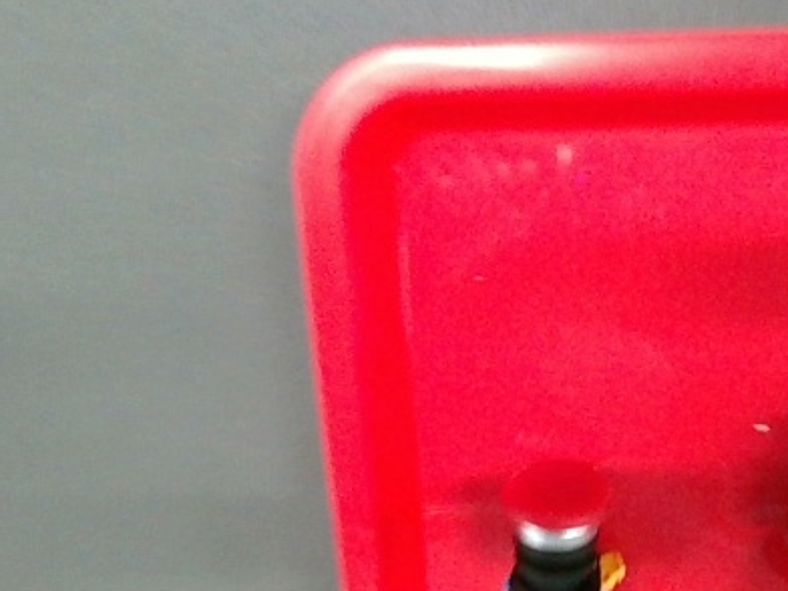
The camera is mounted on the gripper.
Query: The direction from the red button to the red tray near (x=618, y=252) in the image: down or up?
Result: Up
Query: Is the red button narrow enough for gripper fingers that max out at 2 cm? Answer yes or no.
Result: No
